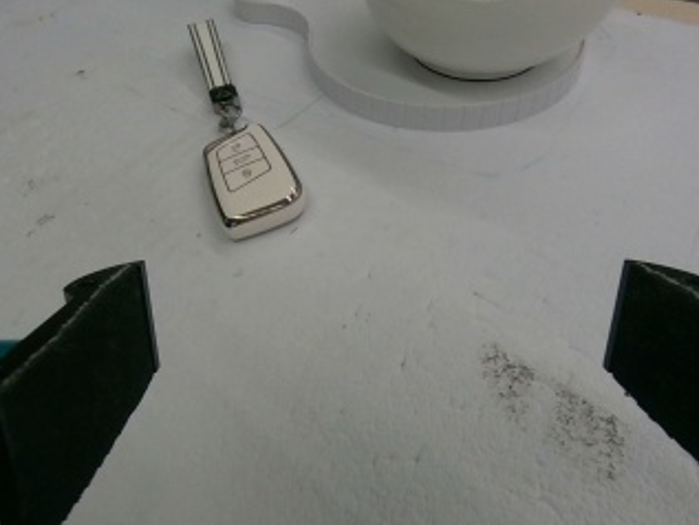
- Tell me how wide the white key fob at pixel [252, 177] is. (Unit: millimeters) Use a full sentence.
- The breadth of the white key fob at pixel [252, 177] is about 36 mm.
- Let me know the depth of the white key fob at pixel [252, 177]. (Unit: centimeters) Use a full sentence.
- Seen from the camera, the white key fob at pixel [252, 177] lies at a depth of 22.0 cm.
